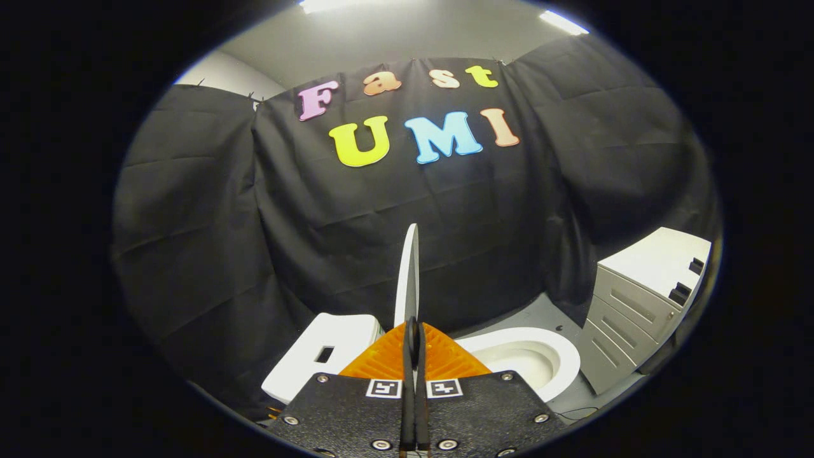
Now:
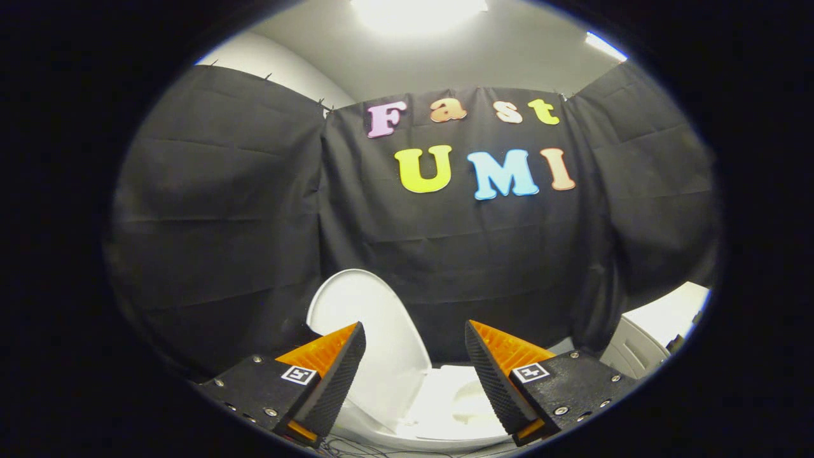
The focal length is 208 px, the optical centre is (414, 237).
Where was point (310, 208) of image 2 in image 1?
[248, 205]
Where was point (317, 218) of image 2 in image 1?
[258, 213]
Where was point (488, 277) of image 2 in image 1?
[446, 242]
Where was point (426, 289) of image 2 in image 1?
[385, 265]
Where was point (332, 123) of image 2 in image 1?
[262, 113]
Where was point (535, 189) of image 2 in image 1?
[479, 147]
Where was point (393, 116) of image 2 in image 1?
[325, 95]
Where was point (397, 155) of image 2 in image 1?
[331, 133]
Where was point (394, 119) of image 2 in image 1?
[326, 99]
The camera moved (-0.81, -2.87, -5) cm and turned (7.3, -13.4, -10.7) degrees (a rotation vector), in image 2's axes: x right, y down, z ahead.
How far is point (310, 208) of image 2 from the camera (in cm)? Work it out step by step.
Match in image 1: (248, 205)
Lens distortion: too large to triangulate
Depth by eye: about 107.7 cm
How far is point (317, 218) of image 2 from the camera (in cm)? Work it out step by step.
Match in image 1: (258, 213)
Lens distortion: too large to triangulate
Depth by eye: about 112.8 cm
